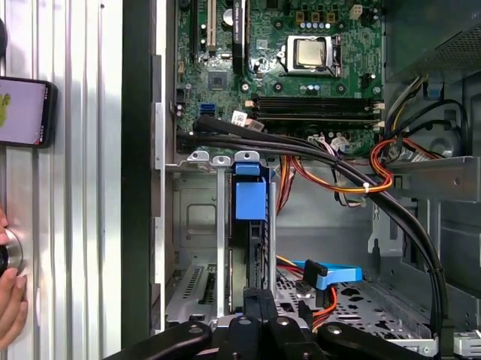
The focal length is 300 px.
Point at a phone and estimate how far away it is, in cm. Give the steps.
Pixel: (26, 112)
Edge pixels: (24, 146), (29, 80)
Apparent span = sqrt((29 - 24)^2 + (146 - 80)^2) = 66 px
Actual span: about 7.8 cm
Distance from the camera = focal length * actual span / apparent span = 300 * 7.8 / 66 = 35.5 cm
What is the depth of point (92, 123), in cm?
35.9
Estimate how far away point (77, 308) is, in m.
0.360
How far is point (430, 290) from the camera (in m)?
0.267
